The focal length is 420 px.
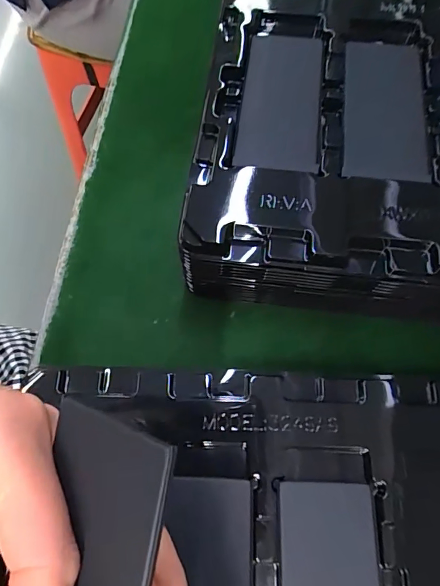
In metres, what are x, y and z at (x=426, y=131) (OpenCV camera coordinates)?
(0.121, -0.094, 0.246)

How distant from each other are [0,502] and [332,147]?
22.6 centimetres

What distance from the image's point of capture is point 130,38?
0.36 metres

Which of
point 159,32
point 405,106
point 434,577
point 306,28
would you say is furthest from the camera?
point 159,32

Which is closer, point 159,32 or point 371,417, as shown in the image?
point 371,417

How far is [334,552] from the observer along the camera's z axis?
208mm

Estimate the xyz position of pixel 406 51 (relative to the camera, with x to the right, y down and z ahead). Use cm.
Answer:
(12.1, -15.7, 27.3)

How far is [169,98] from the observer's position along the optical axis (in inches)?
13.11

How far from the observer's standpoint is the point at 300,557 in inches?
8.17

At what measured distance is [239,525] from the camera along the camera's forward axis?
0.21 metres

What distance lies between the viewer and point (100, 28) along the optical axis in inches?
25.43

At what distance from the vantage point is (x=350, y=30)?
278 mm

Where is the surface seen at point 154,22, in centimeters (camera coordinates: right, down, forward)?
(-5.8, -23.8, 36.9)

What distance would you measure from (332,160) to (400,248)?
6.3cm

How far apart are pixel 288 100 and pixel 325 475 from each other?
21.8 cm

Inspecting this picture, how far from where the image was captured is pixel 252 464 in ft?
0.72

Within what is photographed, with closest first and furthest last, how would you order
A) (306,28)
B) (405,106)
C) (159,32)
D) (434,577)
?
(434,577) → (405,106) → (306,28) → (159,32)

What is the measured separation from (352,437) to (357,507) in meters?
0.03

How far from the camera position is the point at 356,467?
218mm

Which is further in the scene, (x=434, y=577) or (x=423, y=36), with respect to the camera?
(x=423, y=36)

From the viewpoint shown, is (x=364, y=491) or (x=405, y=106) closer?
(x=364, y=491)

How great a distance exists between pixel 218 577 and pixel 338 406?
0.337ft

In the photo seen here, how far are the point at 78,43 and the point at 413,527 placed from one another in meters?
0.81
